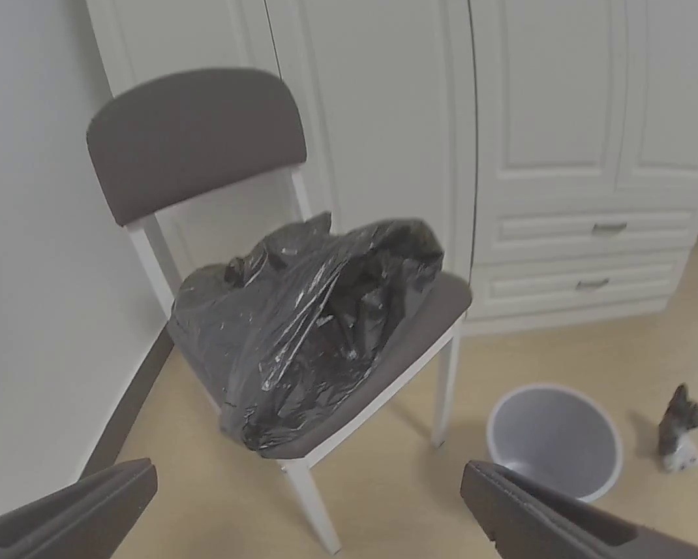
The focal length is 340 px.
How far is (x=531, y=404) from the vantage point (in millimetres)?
567

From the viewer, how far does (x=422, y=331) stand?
42.6 centimetres

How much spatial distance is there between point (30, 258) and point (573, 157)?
1.291 metres

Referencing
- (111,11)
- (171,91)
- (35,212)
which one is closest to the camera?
(171,91)

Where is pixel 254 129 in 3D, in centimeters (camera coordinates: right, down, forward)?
(-16.3, -27.0, 56.3)

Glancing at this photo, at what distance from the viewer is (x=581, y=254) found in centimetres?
85.6

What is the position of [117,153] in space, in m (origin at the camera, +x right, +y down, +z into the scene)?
(-0.334, -0.193, 0.413)

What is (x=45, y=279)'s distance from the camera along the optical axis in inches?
24.02

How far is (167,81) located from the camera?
44.9cm

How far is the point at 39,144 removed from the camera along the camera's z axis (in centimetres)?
59.9

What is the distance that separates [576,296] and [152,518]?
4.241 ft

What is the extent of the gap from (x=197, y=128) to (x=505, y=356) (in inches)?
37.28

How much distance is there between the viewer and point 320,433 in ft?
1.036

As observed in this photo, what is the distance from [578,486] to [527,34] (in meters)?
0.878

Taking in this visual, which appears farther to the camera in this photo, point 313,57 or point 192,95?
point 313,57

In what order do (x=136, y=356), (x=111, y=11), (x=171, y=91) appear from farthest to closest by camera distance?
(x=136, y=356) → (x=111, y=11) → (x=171, y=91)

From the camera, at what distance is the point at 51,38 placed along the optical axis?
1.949 feet

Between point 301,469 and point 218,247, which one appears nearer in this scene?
point 301,469

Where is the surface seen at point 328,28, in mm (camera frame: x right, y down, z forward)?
(-28, -498, 586)

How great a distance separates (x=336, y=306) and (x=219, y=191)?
1.638 feet

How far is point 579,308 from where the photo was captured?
0.958m

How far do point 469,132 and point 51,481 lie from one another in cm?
122.2

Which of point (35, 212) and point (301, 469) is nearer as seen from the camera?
point (301, 469)
